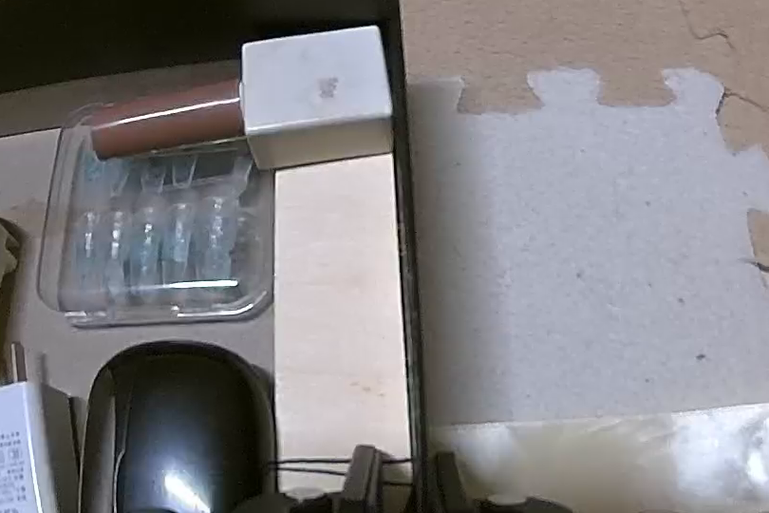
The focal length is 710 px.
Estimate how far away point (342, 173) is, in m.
0.197
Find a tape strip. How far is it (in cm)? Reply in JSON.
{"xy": [638, 462], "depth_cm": 18.4}
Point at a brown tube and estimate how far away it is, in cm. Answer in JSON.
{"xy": [168, 129], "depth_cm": 18.5}
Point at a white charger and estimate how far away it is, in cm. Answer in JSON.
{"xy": [2, 481], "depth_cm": 16.1}
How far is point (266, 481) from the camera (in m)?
0.163
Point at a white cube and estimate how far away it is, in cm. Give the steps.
Pixel: (317, 96)
Edge pixels: (306, 34), (325, 162)
Size in pixels = sqrt((325 - 306)**2 + (162 - 34)**2) = 129 px
Real size ~ 3.6 cm
Distance from the camera = focal length * real size / size in pixels = 710 * 3.6 / 129 = 19.8 cm
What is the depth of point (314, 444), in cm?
17.2
